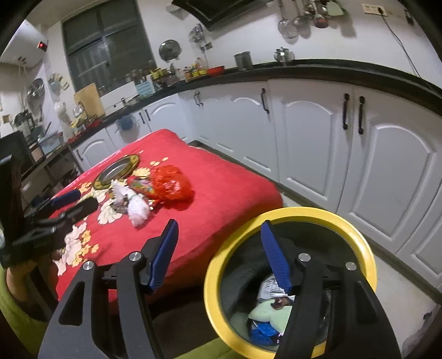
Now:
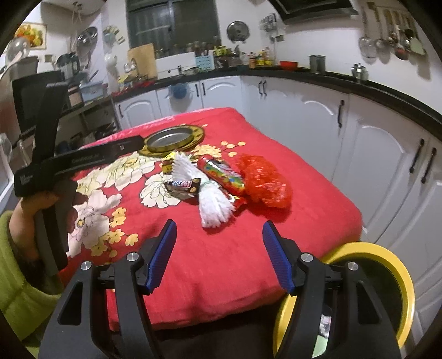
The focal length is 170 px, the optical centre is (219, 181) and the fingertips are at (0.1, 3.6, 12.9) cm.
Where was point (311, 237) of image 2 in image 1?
[208, 216]
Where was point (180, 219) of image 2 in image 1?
[122, 226]
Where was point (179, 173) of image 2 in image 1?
[118, 195]
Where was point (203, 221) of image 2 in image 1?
[133, 223]
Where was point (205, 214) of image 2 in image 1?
[132, 217]
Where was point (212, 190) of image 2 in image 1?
[135, 200]
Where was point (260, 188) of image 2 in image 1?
[160, 188]
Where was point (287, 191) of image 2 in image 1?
[180, 184]
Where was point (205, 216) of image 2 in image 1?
[133, 219]
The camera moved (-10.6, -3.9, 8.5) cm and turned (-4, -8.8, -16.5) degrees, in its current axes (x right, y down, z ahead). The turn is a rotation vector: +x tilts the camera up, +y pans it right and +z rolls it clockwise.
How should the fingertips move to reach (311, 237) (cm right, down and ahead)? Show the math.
Same point in image 1: (208, 216)
Lens distortion: too large to triangulate
Depth ≈ 18.8 cm
Right of the camera ≈ 11.8 cm
Down from the camera ≈ 7.3 cm
Offset = (right, down, depth) - fingertips = (11.8, 7.3, 18.8) - (0.1, 3.6, 12.9) = (11.7, 3.7, 5.9) cm
Would closing now pinch that exact spot? no
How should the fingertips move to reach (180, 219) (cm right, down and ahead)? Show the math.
Same point in image 1: (122, 226)
Lens distortion: too large to triangulate
Depth ≈ 23.7 cm
Right of the camera ≈ -5.6 cm
Down from the camera ≈ 5.4 cm
Offset = (right, down, depth) - fingertips = (-5.6, 5.4, 23.7) - (0.1, 3.6, 12.9) = (-5.7, 1.8, 10.8) cm
Would closing now pinch that exact spot? no
